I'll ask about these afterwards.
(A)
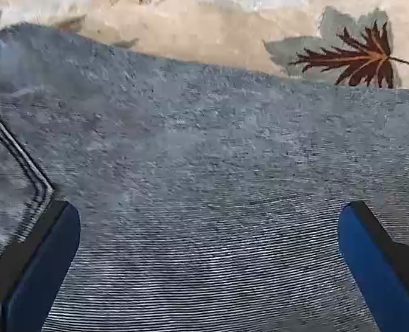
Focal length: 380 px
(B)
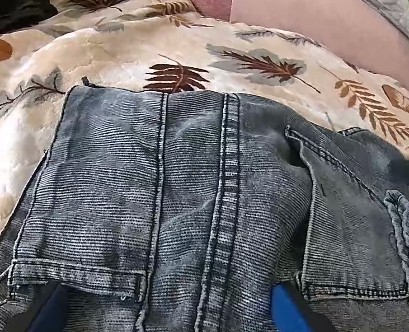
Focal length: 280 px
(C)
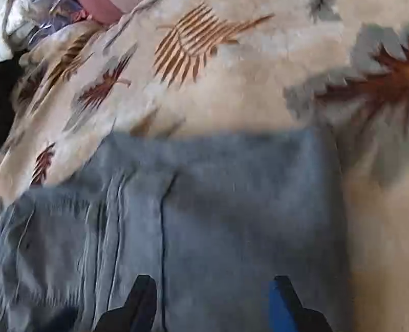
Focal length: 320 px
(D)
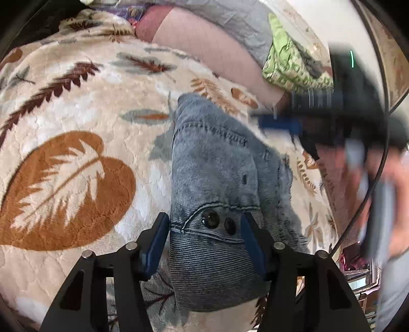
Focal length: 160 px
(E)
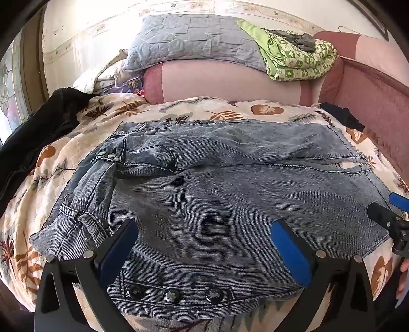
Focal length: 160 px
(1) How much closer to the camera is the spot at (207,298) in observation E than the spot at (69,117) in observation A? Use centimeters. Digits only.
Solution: 9.7
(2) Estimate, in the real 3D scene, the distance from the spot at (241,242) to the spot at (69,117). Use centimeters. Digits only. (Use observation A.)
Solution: 10.9
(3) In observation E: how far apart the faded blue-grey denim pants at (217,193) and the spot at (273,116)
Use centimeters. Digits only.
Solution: 36.6
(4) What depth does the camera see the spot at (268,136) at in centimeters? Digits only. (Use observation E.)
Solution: 29.1
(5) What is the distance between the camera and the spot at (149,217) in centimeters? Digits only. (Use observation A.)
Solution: 17.0
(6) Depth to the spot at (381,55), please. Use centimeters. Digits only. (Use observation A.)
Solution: 29.5
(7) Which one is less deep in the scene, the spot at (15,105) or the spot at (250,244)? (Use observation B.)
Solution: spot at (250,244)
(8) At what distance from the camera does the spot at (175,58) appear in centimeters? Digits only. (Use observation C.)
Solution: 36.6
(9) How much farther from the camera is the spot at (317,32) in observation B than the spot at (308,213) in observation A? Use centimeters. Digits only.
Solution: 35.6
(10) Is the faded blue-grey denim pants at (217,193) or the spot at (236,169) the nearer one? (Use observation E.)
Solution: faded blue-grey denim pants at (217,193)
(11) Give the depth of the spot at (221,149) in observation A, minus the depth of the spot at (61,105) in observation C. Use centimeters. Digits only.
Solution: -32.8
